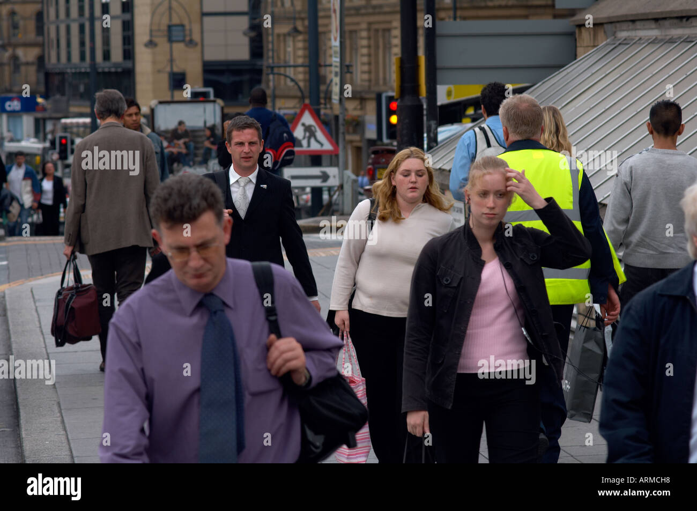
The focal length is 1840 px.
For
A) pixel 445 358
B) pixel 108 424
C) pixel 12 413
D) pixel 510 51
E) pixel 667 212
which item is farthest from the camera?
pixel 510 51

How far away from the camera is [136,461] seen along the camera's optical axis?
15.2 ft

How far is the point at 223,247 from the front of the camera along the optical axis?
487 centimetres

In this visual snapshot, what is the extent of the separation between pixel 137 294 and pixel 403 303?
399 centimetres

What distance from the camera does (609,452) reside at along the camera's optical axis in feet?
16.4

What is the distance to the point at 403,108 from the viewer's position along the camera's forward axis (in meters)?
15.1

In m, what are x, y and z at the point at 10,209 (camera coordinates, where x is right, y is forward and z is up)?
(-6.68, 36.34, 0.91)

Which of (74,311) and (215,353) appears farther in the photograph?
(74,311)

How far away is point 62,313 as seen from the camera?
12448 millimetres

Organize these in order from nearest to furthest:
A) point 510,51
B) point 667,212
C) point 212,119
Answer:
point 667,212, point 510,51, point 212,119

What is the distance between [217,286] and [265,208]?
5081 millimetres

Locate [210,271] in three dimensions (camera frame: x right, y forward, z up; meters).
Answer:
(-0.35, 4.74, -0.04)

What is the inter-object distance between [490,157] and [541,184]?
1239 millimetres

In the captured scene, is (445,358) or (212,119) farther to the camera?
(212,119)

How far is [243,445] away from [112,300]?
27.7 ft

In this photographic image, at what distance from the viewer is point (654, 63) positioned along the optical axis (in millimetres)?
16419

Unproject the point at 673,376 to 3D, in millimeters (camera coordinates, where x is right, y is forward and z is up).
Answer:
(865, 4886, -321)

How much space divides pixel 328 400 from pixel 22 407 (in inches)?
278

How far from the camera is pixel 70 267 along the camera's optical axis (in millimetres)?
23908

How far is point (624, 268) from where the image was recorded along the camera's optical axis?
35.4 ft

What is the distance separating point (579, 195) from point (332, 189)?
47.0 metres

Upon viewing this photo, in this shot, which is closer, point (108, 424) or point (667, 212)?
point (108, 424)

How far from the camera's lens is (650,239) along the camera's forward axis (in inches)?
400
